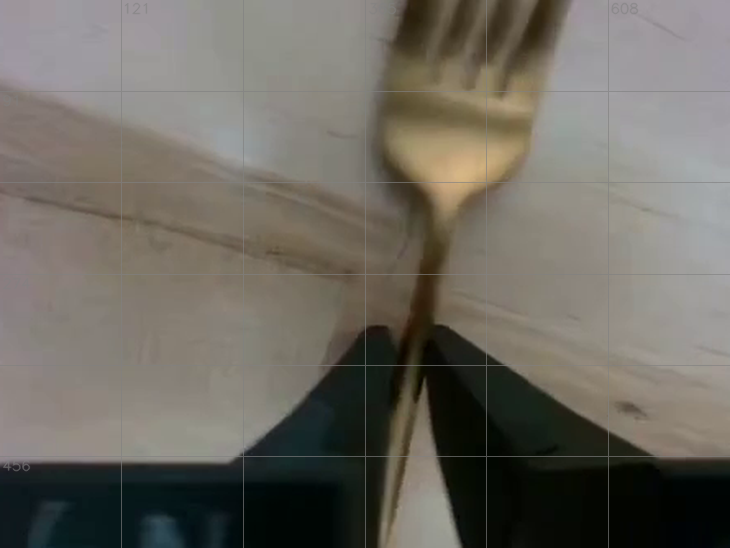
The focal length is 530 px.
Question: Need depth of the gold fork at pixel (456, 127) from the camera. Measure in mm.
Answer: roughly 92 mm

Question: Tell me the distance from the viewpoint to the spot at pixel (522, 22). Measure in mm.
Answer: roughly 87 mm

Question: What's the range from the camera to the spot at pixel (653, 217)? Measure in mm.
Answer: roughly 102 mm

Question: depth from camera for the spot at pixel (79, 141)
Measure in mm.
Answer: roughly 91 mm

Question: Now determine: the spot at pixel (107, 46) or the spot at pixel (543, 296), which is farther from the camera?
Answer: the spot at pixel (543, 296)

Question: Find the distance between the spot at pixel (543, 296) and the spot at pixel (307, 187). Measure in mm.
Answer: roughly 52 mm

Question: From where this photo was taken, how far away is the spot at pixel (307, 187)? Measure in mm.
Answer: roughly 97 mm

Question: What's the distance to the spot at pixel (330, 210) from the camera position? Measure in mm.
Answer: roughly 98 mm

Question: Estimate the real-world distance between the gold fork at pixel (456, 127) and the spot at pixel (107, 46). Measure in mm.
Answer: roughly 60 mm

